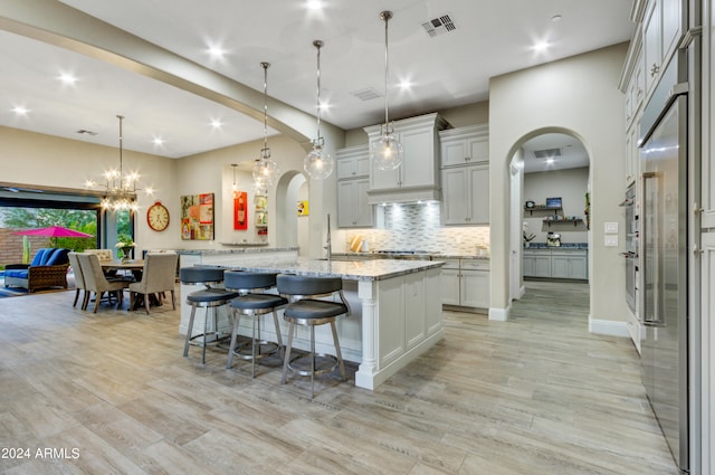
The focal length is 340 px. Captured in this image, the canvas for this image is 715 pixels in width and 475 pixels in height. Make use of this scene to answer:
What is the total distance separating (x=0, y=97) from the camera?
5.38 m

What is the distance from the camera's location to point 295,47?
405 centimetres

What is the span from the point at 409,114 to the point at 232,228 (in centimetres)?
543

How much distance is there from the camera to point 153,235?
9297 mm

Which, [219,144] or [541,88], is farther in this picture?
[219,144]

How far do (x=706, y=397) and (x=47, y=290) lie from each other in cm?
1050

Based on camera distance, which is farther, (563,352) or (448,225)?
(448,225)

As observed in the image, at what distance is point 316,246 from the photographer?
6.65 meters

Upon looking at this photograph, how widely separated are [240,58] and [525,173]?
8.79 meters

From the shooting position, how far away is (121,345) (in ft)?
12.6

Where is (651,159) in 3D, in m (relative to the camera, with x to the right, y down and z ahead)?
(1.80, -0.48, 2.10)

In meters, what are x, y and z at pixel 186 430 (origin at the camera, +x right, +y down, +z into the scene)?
(-1.07, 1.21, 2.14)

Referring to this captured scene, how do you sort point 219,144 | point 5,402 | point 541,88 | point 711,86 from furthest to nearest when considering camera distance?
point 219,144 → point 541,88 → point 5,402 → point 711,86

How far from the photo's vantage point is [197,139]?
25.7 feet

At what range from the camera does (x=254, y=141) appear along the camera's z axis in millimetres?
8125

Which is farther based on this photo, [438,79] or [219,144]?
[219,144]

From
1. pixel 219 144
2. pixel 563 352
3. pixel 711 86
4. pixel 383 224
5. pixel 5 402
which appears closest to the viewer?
pixel 711 86

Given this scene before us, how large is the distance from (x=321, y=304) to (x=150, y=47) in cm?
354

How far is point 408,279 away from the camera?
322cm

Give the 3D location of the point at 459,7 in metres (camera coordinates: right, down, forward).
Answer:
(1.00, -2.26, 3.36)

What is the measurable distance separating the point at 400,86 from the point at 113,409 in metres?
4.97

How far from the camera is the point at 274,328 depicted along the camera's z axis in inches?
152

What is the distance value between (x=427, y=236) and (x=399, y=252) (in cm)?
59
